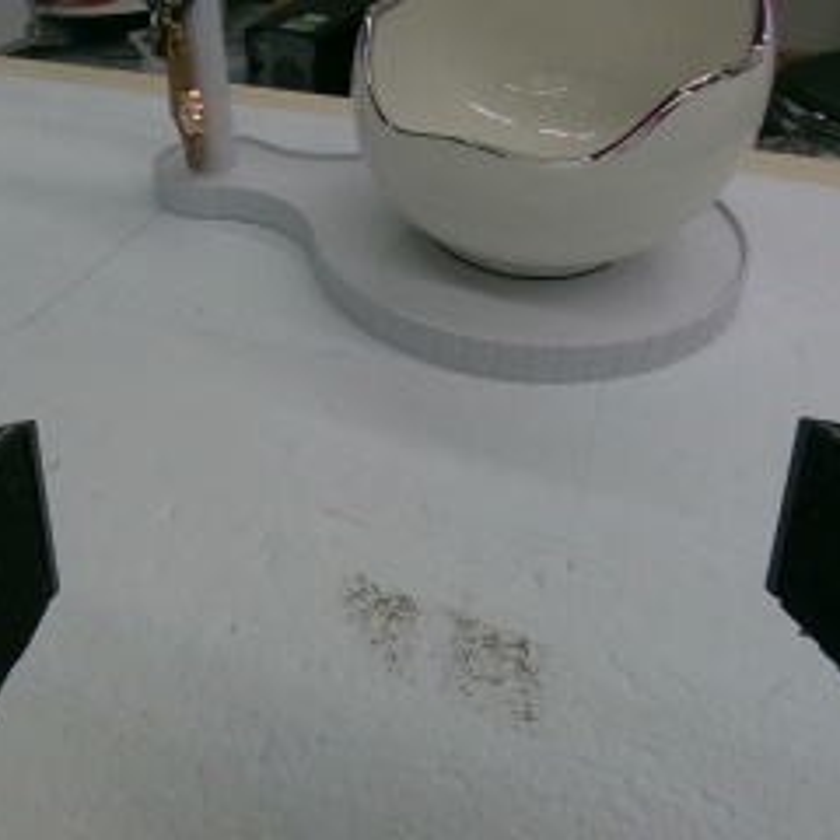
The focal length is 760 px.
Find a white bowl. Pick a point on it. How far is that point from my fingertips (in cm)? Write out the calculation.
Where the fingertips would meet: pixel (388, 463), depth ≈ 11.2 cm
White bowl: pixel (558, 113), depth ≈ 29.7 cm
Forward = object depth - fingertip depth = 29.7 - 11.2 = 18.5 cm
Right of the fingertips ≈ 8.1 cm
Down from the fingertips ≈ -12.6 cm
Distance = √(forward² + right² + down²) = √(18.5² + 8.1² + (-12.6)²) = 23.8 cm
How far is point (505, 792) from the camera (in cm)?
15.6
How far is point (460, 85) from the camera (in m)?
0.295
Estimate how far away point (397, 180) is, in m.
0.250
